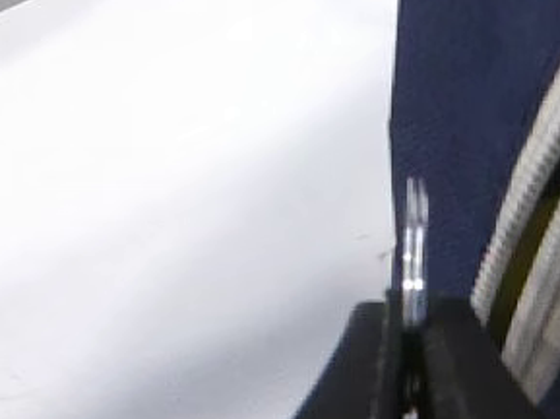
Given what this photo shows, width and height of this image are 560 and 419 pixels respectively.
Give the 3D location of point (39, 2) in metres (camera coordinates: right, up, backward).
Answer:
(-0.164, 0.144, -0.686)

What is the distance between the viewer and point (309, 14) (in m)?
0.569

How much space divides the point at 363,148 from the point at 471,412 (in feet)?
1.166

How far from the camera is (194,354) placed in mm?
360

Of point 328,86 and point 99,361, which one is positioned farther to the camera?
point 328,86

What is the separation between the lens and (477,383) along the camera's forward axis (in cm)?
9.3

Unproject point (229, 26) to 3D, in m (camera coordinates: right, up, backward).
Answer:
(-0.030, 0.111, -0.580)

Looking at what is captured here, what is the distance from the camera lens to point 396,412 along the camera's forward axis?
9.2 cm

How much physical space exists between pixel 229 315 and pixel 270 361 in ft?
0.109

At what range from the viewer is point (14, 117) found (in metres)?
0.554

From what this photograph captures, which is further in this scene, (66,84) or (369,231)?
(66,84)

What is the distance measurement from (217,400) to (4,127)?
267 mm

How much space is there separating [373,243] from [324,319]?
4.5 cm

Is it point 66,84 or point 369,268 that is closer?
point 369,268

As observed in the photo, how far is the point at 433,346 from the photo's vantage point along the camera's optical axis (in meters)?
0.102

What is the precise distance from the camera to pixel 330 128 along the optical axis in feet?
1.506

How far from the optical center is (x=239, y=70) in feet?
1.741

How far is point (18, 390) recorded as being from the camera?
37.3 centimetres

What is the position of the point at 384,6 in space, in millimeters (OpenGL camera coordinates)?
(61, 119, -553)

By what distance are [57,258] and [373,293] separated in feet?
0.488

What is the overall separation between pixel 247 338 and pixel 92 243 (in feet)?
0.354
